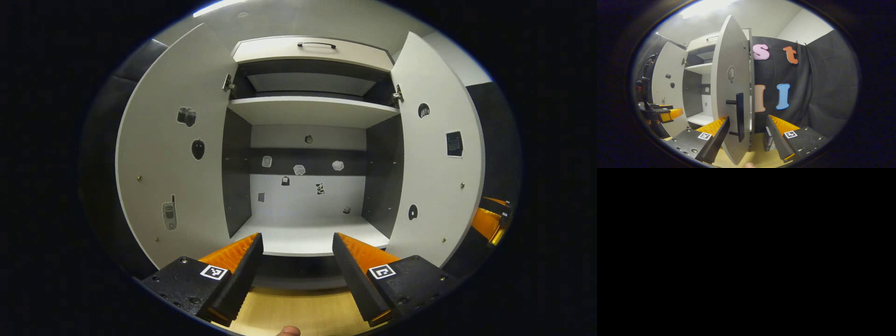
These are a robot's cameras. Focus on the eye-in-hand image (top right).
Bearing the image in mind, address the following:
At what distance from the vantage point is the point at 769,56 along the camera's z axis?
714 millimetres

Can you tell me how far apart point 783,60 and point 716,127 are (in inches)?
33.31

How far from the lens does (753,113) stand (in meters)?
0.375

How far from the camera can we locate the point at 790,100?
0.693 meters

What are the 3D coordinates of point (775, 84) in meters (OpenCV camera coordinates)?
(0.293, -0.017, 0.709)

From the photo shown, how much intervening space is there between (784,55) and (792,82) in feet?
1.143

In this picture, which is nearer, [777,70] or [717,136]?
[717,136]

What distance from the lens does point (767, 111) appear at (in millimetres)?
731

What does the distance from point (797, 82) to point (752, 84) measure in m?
0.600

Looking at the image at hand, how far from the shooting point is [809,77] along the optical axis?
0.630 meters

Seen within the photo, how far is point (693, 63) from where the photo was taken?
1.583 ft

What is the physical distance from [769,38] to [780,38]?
97.6 cm

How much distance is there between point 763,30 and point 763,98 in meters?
1.769

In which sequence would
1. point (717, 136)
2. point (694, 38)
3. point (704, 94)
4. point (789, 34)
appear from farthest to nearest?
point (789, 34)
point (704, 94)
point (694, 38)
point (717, 136)

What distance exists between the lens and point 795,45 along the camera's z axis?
2.298 ft

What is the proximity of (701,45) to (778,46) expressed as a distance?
799mm

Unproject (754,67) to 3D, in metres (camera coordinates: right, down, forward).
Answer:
(0.078, -0.208, 0.727)

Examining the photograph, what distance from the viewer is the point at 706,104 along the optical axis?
2.096ft

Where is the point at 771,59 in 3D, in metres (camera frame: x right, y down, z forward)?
(0.254, -0.303, 0.712)

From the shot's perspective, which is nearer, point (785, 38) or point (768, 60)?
point (768, 60)

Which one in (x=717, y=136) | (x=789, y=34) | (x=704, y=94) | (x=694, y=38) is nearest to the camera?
(x=717, y=136)

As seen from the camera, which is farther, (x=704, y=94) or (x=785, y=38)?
(x=785, y=38)

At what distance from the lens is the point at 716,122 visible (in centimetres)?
11.5
